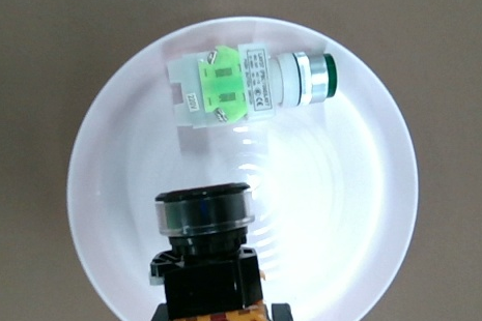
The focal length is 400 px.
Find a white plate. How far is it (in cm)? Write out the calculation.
Position in the image: (329, 167)
Edges: (69, 169), (417, 186)
Apparent size = sqrt((417 - 69)^2 + (186 - 169)^2) = 348 px
True size ≈ 18.5 cm
Depth = focal length * true size / apparent size = 400 * 18.5 / 348 = 21.3 cm
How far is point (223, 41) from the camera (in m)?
0.20
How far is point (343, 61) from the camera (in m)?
0.21
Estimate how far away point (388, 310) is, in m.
0.25
